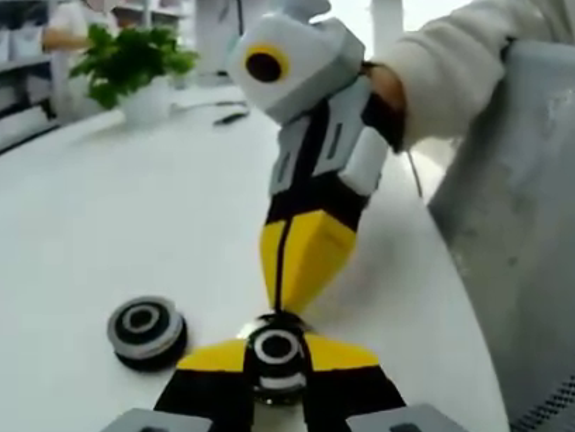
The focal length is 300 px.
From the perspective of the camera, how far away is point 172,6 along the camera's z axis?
3153 millimetres

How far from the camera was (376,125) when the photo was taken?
14.9cm

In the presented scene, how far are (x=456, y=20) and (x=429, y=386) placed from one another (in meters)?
0.275

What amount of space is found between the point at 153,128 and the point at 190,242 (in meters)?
0.548

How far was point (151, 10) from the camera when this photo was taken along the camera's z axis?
8.667ft

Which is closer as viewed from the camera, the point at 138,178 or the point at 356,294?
the point at 356,294

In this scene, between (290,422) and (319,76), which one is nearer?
(290,422)

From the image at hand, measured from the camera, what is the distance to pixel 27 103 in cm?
178.4

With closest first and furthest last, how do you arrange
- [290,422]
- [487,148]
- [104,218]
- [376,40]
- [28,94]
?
1. [290,422]
2. [487,148]
3. [104,218]
4. [28,94]
5. [376,40]

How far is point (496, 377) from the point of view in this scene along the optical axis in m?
0.111

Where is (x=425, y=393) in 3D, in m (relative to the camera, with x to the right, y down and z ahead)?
(0.066, 0.085, 0.114)

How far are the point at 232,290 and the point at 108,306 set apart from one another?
84mm

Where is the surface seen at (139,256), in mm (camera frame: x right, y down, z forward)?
(-115, 33, 213)

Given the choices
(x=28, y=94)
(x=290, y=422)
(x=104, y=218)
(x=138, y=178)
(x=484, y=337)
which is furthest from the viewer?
(x=28, y=94)

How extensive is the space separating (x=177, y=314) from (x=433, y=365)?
0.443ft

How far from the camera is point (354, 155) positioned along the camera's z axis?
0.450 ft

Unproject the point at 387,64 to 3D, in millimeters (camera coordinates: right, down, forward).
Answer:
(73, -107, 186)

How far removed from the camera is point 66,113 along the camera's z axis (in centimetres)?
162.9

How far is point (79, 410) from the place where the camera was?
0.097 metres

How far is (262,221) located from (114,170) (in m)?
0.287

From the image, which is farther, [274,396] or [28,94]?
[28,94]

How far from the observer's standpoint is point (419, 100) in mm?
191

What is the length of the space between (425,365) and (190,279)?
0.154 meters
